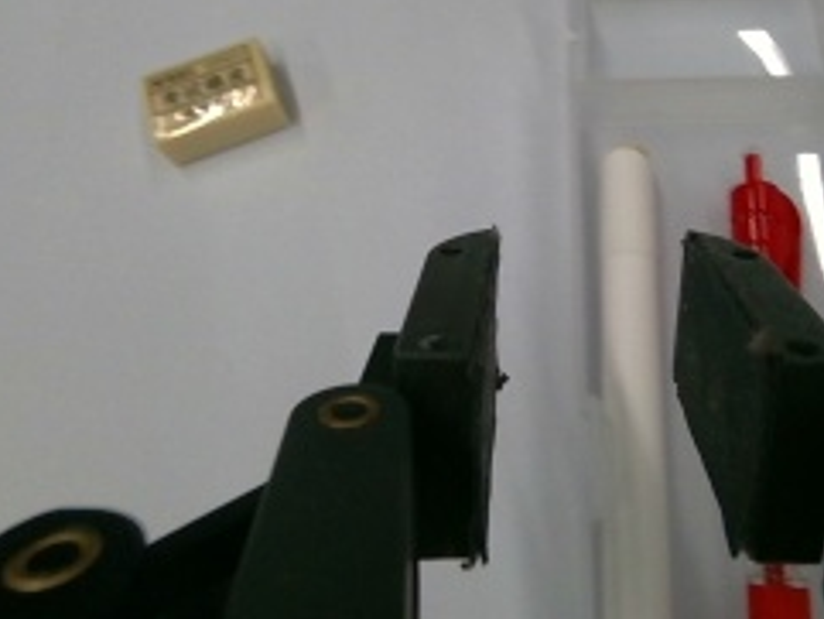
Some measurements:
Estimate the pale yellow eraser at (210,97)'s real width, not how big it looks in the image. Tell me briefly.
Approximately 0.031 meters.
